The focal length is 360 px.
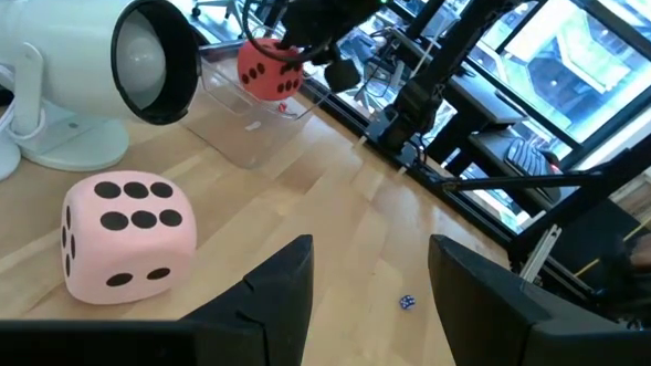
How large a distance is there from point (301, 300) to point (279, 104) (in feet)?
2.503

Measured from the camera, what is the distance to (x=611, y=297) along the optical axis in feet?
3.062

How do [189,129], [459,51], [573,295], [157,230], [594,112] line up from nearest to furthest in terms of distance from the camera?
1. [157,230]
2. [189,129]
3. [459,51]
4. [573,295]
5. [594,112]

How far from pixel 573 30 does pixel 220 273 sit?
3.899m

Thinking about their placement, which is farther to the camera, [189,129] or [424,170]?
[424,170]

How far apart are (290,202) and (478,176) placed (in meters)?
1.173

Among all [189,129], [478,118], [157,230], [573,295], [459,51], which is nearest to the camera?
[157,230]

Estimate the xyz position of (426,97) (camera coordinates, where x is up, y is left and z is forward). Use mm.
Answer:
(185, -219, 775)

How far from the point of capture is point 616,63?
3102mm

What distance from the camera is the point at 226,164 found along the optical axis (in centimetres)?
56.0

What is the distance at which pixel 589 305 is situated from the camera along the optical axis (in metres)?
0.948

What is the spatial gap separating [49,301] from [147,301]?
75mm

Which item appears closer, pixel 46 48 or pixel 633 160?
pixel 46 48

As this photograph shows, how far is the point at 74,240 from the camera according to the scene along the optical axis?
0.897 feet

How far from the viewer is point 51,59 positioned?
315 mm

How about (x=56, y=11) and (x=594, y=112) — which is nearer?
(x=56, y=11)

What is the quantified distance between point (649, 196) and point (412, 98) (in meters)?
3.527

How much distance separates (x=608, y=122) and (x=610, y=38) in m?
0.746

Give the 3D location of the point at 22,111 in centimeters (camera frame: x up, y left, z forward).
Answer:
(6.6, 28.0, 33.6)

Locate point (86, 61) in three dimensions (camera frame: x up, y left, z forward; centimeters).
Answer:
(10.4, 20.4, 31.0)

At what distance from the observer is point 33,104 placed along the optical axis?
13.07 inches

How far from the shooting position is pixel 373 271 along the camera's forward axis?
0.569m

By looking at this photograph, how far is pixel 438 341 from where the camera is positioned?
0.533 metres
